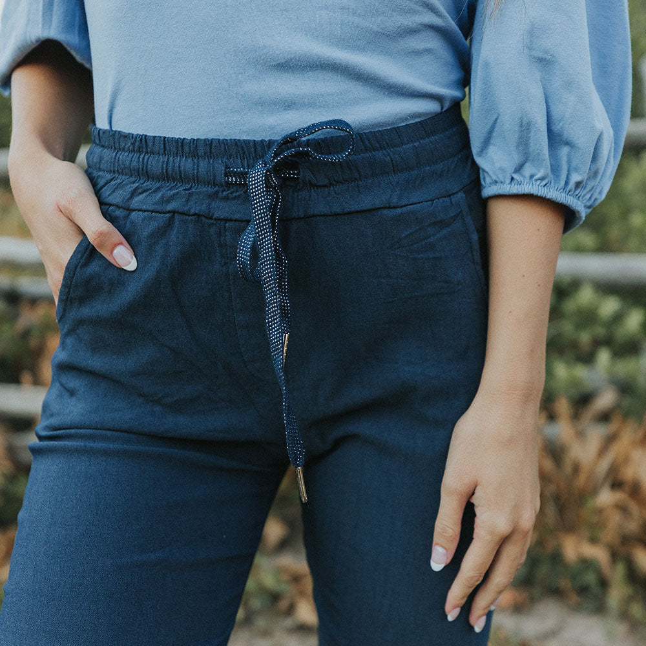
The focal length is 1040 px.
End to end, the elastic waistband at (312,181) spans about 29 cm.
The distance between the lens and the elastic waistband at (312,181) is 79 cm.
The distance from the camera to the drawstring cord at (277,258) comes out to 77 cm.
The real-world distance between the drawstring cord at (277,258) and the elastic waistband at (312,181) is approximately 7 cm.
